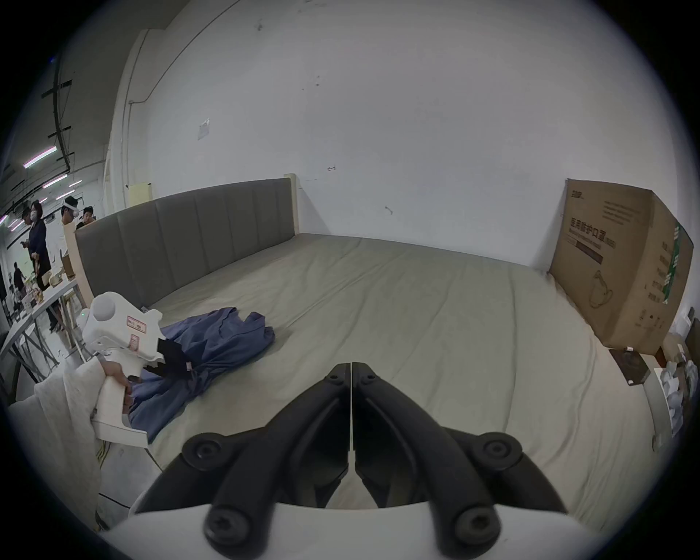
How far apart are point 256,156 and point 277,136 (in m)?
0.24

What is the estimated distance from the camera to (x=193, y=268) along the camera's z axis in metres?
0.68

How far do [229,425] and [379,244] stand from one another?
93.8 centimetres

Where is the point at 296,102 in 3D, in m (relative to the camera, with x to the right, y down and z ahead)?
(-0.326, -1.086, 0.932)

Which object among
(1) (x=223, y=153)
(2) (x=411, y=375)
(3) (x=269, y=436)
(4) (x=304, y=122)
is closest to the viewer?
(3) (x=269, y=436)

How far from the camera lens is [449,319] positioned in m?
0.47

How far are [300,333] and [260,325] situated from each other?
91mm

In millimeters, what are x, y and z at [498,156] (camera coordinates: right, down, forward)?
(688, -574, 684)

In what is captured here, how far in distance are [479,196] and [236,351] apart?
1.10 m

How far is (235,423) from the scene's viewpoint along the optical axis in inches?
9.44

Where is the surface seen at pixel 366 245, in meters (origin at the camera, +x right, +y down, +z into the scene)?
(0.082, -0.170, 1.002)

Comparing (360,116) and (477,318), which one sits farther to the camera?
(360,116)

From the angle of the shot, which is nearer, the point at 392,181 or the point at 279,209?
the point at 392,181

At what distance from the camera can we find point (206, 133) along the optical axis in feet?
4.23

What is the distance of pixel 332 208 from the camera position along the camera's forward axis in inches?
45.60

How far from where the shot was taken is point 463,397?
0.28 m

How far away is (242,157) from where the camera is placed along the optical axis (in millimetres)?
1251

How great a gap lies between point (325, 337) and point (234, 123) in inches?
68.83

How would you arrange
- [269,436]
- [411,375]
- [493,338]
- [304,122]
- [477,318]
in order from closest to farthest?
[269,436] → [411,375] → [493,338] → [477,318] → [304,122]

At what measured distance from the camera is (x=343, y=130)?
0.93 meters

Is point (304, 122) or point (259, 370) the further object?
point (304, 122)

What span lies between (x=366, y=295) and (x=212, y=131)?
6.534 ft

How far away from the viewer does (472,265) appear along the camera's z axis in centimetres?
79.0
